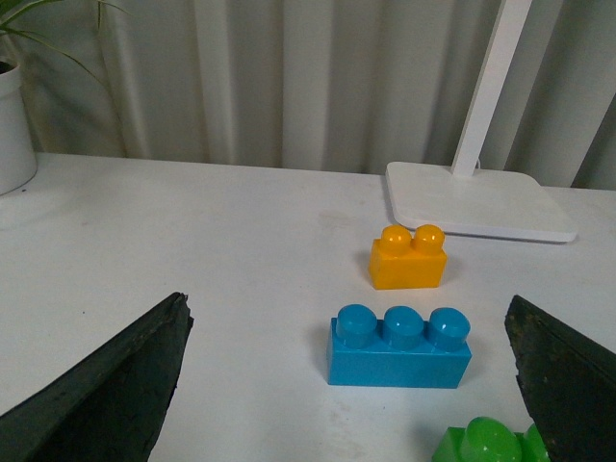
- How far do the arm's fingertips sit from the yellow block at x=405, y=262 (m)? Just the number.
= 0.264
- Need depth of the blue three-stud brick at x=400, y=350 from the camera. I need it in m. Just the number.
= 0.260
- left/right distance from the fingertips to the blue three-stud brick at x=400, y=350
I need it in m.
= right: 0.053
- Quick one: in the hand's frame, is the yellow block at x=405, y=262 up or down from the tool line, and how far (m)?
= down: 0.130
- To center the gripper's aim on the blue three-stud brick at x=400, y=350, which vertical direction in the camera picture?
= down
